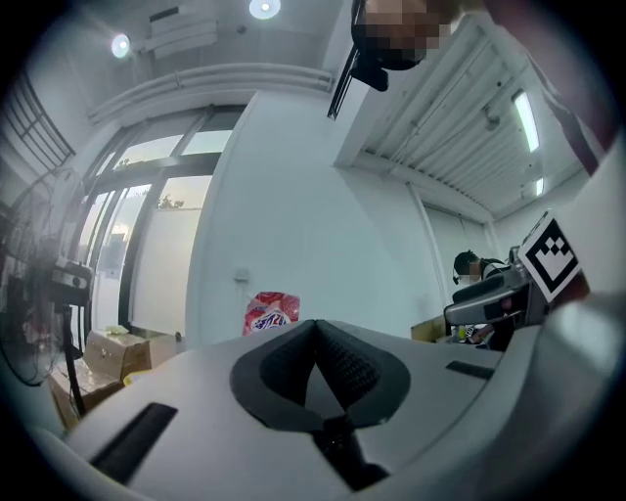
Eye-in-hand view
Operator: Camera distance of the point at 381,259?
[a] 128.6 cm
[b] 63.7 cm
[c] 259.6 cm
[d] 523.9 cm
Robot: [a]
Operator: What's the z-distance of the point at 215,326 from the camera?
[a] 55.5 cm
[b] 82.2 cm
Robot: [b]
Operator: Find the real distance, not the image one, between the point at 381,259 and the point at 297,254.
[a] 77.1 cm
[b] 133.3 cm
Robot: [a]
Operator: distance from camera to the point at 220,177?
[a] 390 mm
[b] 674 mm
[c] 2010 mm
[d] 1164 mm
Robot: [d]
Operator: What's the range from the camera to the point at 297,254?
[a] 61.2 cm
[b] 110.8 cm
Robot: [b]
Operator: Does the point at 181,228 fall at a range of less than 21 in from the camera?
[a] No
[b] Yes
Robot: [a]
